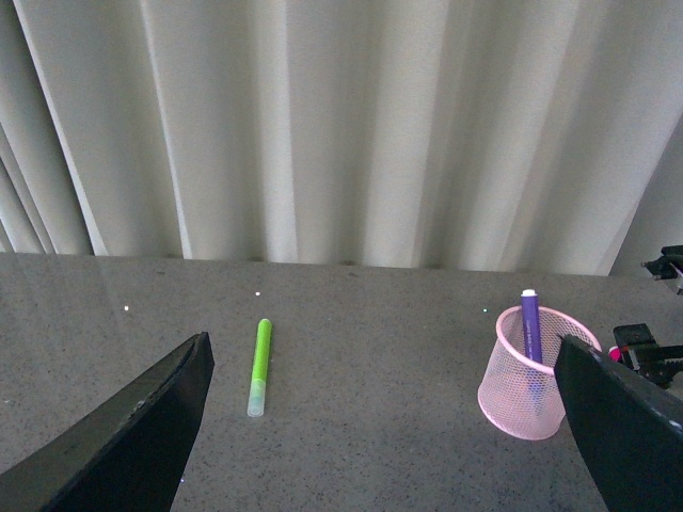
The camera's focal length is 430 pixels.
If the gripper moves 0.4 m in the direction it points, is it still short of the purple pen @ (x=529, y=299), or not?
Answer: No
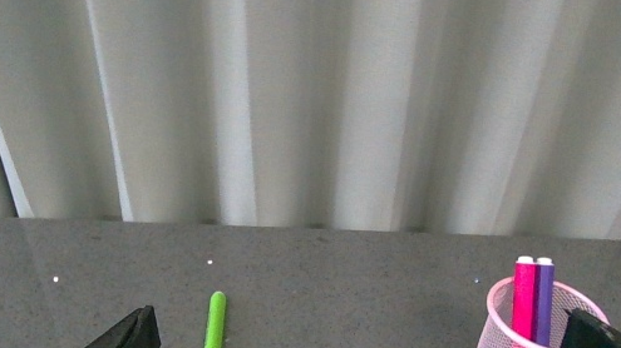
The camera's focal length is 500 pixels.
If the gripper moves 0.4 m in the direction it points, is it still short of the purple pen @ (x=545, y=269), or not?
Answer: No
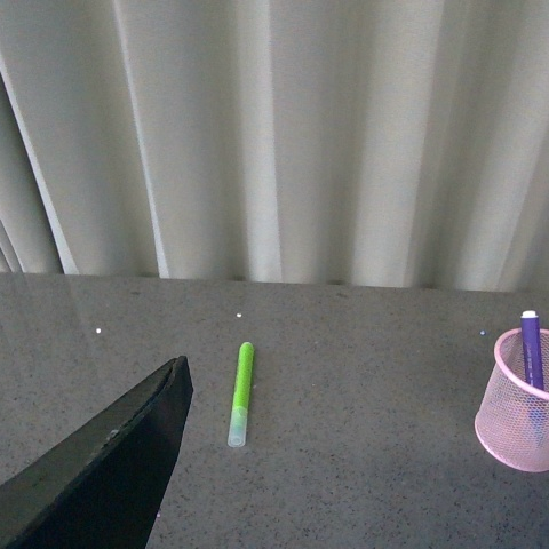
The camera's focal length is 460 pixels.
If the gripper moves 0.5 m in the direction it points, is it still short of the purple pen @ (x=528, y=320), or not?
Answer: No
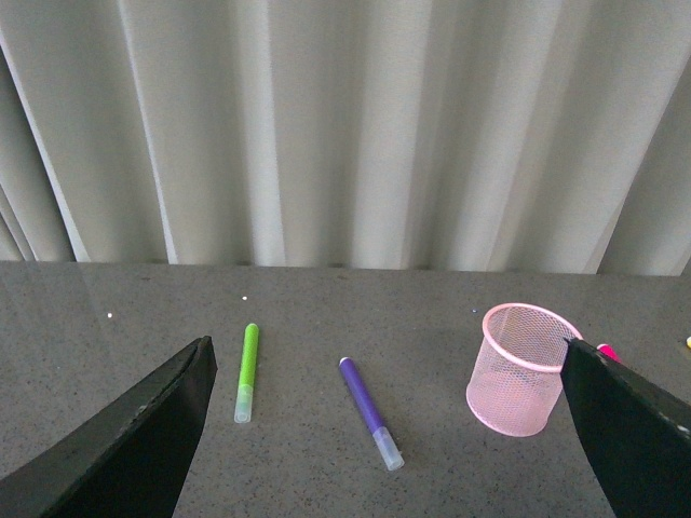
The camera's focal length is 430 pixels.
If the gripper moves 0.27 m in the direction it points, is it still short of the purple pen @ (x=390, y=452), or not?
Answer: No
